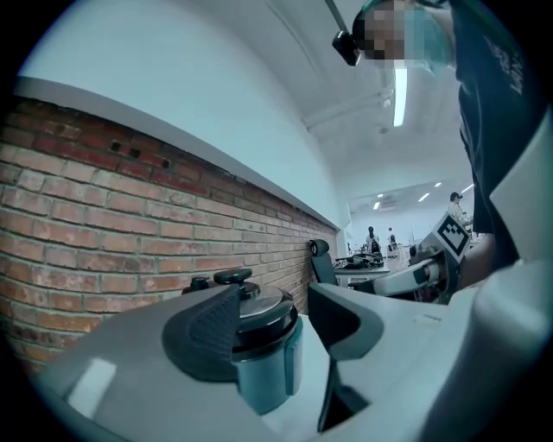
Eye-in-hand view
more remote of the surface at (307, 233) and the surface at (347, 189) ... surface at (347, 189)
d_depth(the surface at (297, 164), the surface at (162, 227)) (centimetres) ... 70
the surface at (166, 188) to the surface at (291, 162) dist (centimetres) ... 83
